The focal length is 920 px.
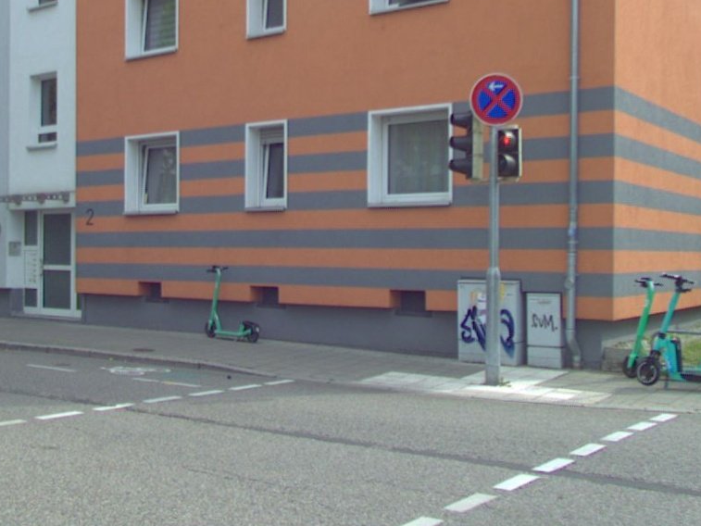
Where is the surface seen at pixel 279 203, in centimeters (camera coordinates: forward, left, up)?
(1495, 116, 94)

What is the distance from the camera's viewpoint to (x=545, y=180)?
40.8 feet

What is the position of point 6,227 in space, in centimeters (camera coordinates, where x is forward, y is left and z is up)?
(1804, 700, 70)

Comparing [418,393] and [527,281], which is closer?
[418,393]

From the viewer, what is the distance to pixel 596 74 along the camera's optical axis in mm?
12121

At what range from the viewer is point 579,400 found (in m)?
10.4

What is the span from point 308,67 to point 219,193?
2519 millimetres

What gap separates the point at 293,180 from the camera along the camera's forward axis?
47.3 feet

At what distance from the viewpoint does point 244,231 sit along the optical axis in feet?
48.9

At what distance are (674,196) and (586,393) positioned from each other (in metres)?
4.58

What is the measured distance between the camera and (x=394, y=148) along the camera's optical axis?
14.3m

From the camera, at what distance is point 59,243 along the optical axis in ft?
58.4

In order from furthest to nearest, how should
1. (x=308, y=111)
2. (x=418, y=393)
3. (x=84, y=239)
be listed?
1. (x=84, y=239)
2. (x=308, y=111)
3. (x=418, y=393)

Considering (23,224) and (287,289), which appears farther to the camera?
(23,224)

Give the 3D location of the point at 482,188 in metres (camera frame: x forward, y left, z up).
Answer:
(12.87, -1.72, 0.97)

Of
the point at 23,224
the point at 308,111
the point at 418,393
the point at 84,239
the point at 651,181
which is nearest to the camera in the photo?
the point at 418,393

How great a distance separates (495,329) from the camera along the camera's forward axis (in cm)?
1263

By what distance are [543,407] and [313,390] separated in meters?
2.63

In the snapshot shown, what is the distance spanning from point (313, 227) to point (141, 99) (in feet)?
14.0

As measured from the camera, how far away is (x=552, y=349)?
12440mm

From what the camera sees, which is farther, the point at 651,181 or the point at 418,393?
the point at 651,181

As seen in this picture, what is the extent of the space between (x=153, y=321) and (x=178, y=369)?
3805 millimetres

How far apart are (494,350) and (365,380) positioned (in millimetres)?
1994
